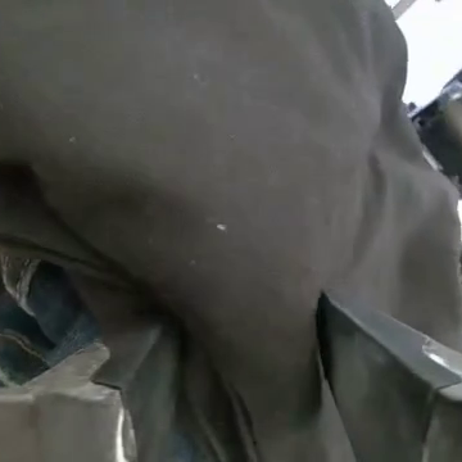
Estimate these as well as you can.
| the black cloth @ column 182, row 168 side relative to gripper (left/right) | Left |
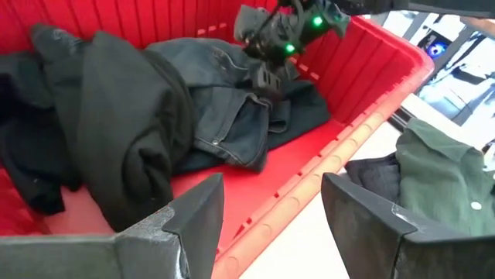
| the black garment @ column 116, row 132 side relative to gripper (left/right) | Left |
